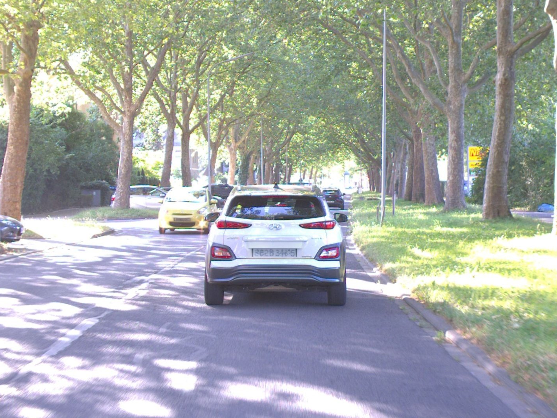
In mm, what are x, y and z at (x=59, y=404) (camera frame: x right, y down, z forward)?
(-1526, 1350, 9382)

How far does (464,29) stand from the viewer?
55.5 metres

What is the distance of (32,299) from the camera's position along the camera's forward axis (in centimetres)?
1819

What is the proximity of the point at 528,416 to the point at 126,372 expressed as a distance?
3.56 m

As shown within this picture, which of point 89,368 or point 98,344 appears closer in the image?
point 89,368

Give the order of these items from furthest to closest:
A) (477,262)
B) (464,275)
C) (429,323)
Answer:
(477,262), (464,275), (429,323)

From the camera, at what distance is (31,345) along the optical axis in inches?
502

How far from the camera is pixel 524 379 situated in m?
10.4

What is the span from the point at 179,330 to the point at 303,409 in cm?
523

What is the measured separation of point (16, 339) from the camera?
43.8 ft

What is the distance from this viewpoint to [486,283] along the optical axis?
1783 centimetres

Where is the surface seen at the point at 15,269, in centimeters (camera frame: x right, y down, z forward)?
(-477, 109, 2440)

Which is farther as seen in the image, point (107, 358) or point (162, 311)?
point (162, 311)

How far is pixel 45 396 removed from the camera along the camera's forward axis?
9.72 meters

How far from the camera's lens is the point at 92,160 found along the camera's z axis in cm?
7657

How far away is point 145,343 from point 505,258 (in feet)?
37.0

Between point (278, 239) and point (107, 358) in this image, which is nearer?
point (107, 358)

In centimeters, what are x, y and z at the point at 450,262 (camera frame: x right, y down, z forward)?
(289, 89, 2264)

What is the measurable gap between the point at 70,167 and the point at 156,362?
182ft

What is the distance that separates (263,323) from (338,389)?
500 cm

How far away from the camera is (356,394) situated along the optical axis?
980cm

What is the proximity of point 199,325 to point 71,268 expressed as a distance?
1050cm

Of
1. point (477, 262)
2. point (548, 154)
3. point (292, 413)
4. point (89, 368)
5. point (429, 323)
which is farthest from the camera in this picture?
point (548, 154)
